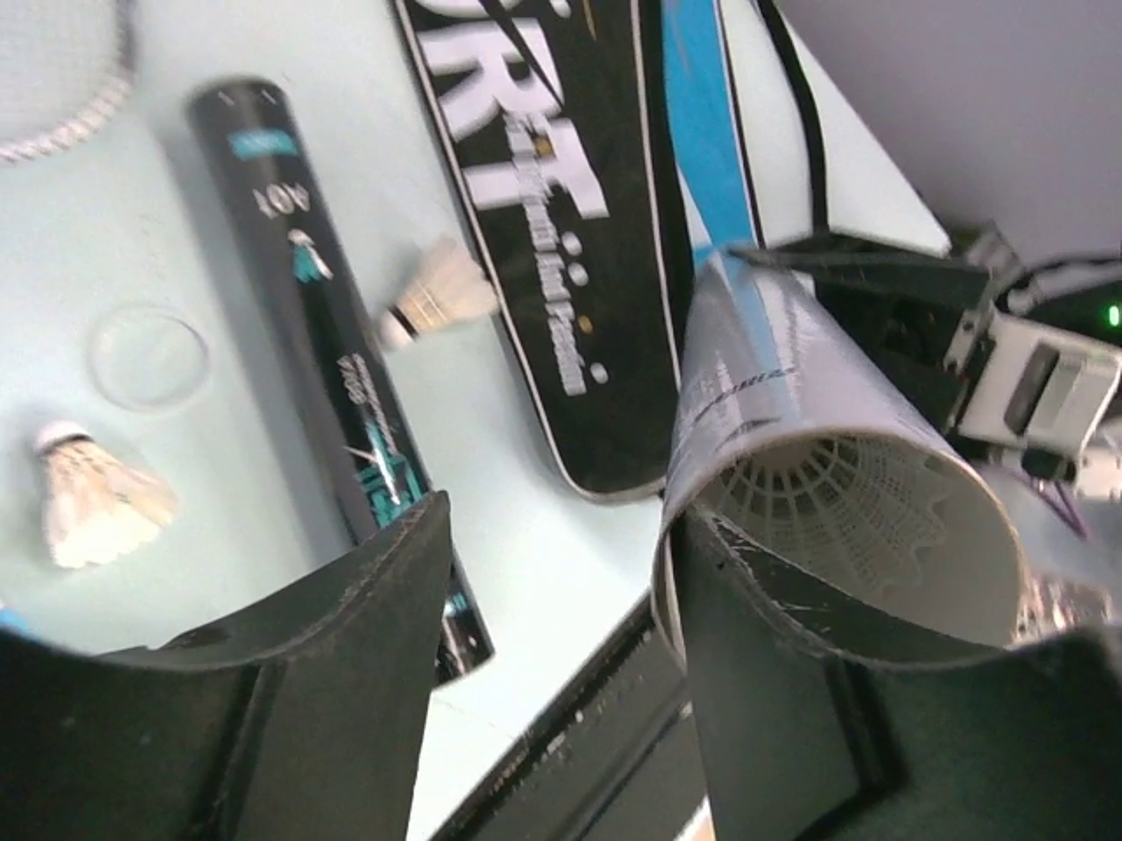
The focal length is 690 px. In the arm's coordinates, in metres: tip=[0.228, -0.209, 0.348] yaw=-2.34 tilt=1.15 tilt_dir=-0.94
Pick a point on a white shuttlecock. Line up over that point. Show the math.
White shuttlecock: pixel (107, 507)
Where the gripper would land: (388, 562)
Offset right in the image ≈ -0.158 m
Offset up in the image ≈ 0.027 m
Image right, in the arm's axes = (cos(yaw), sin(yaw)) = (cos(-2.34), sin(-2.34)) = (-0.696, -0.718)
Image up, in the arm's axes = (-sin(yaw), cos(yaw)) = (0.718, -0.696)
Move = offset right × image right + offset up × image up = -0.158 × (-0.696, -0.718) + 0.027 × (0.718, -0.696) = (0.129, 0.095) m
New position = tip + move = (0.228, -0.209) + (0.129, 0.095) = (0.357, -0.114) m
Length of the move = √(0.129² + 0.095²) = 0.160 m
Already lined up (within 0.02 m)? 0.160 ≥ 0.02, so no
